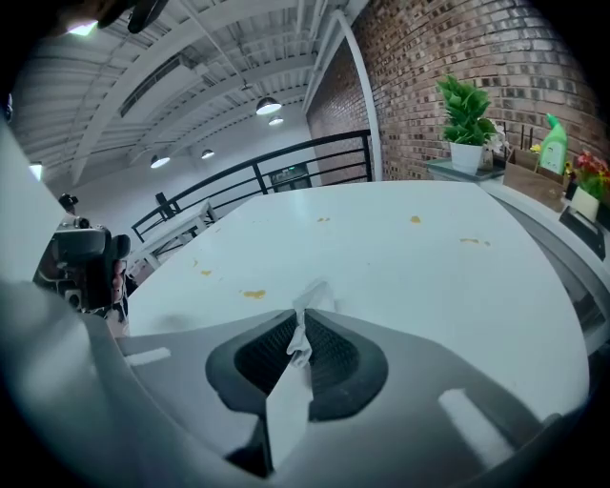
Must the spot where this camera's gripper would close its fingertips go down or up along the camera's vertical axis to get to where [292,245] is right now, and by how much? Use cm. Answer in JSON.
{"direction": "up", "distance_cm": 4.1}

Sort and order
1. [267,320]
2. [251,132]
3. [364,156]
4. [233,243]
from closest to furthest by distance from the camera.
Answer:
1. [267,320]
2. [233,243]
3. [364,156]
4. [251,132]

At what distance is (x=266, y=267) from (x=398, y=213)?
23.5 centimetres

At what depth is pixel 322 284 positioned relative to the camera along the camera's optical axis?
0.128m

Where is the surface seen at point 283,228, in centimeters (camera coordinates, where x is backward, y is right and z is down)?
(-28.8, -3.8, -1.9)

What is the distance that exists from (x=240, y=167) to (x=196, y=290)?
69.62 inches

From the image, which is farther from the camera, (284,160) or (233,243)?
(284,160)

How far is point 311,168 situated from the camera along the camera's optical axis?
19.890 ft

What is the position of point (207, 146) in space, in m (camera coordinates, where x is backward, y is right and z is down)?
(-4.735, -3.980, -3.833)

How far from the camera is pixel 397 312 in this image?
10.4 cm

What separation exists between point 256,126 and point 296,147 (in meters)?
5.064

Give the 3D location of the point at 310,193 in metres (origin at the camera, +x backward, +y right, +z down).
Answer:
(-0.429, 0.024, -0.135)

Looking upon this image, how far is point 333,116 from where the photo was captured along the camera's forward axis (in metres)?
2.478

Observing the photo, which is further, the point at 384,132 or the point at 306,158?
the point at 306,158

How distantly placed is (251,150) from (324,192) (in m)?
6.351

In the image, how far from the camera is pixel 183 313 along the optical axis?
0.163 m

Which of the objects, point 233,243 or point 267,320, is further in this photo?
point 233,243

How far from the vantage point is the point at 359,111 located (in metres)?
1.538

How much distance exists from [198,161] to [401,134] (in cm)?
708.2

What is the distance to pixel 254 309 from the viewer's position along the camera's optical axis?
148mm

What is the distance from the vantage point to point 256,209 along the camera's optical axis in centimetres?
45.7

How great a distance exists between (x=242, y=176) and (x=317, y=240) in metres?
6.113

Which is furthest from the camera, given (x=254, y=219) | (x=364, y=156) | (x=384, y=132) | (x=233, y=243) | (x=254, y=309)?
(x=364, y=156)

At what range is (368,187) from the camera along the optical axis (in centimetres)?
35.6

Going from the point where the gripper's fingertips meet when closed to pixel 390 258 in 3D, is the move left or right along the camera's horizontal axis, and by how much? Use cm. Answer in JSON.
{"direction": "right", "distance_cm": 11.0}

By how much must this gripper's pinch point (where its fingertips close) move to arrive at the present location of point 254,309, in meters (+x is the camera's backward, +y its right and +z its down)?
(-0.041, -0.047, 0.028)

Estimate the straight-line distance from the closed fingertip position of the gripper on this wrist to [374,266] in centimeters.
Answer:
10.2
